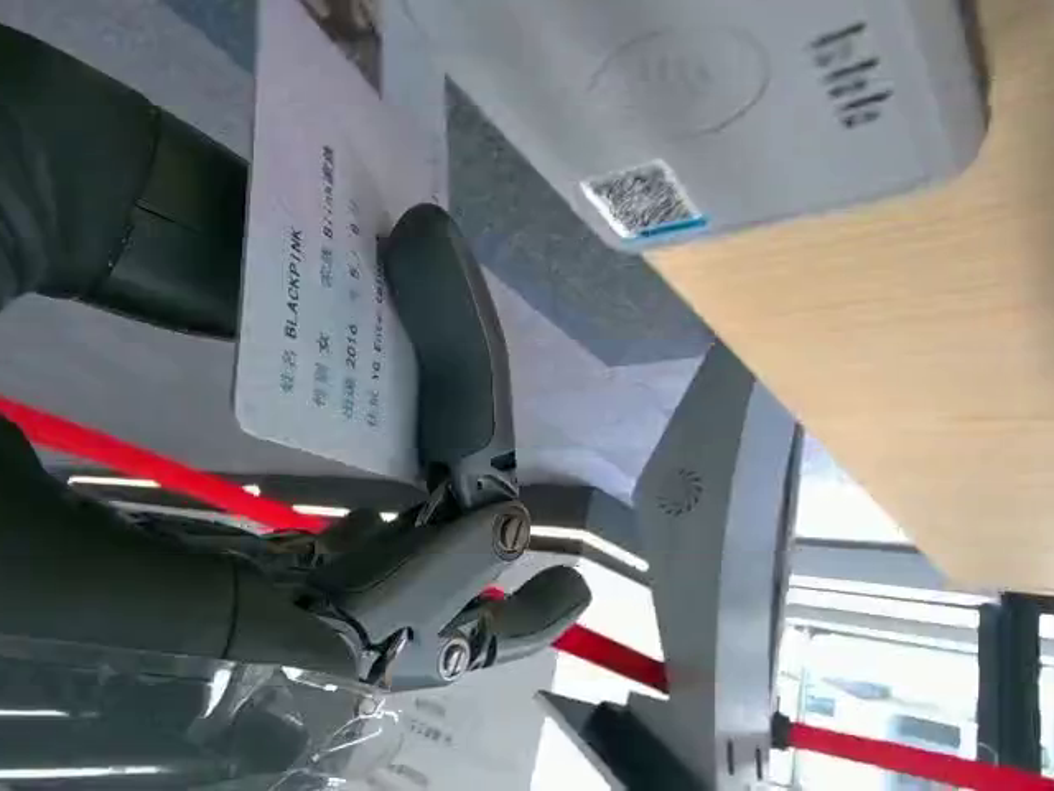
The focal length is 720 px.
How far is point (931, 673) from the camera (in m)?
3.07
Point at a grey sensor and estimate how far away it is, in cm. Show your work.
Position in the image: (740, 99)
Edge pixels: (499, 124), (985, 124)
Size in the image = 985 - 499 = 486 px
True size: about 9.3 cm
Distance = focal length * true size / size in the image = 720 * 9.3 / 486 = 13.8 cm
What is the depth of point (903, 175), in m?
0.14
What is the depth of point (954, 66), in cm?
12.1
